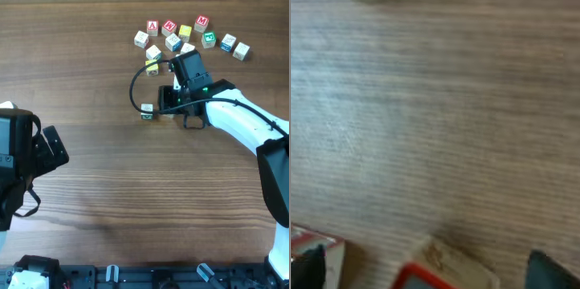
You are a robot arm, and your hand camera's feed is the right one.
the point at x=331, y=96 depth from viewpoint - 5.6 inches
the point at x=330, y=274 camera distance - 5.1 inches
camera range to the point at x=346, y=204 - 5.5 inches
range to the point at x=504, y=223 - 4.9 inches
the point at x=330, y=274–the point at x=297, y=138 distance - 2.3 inches
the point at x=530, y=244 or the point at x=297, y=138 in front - the point at x=530, y=244
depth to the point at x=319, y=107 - 5.7 inches
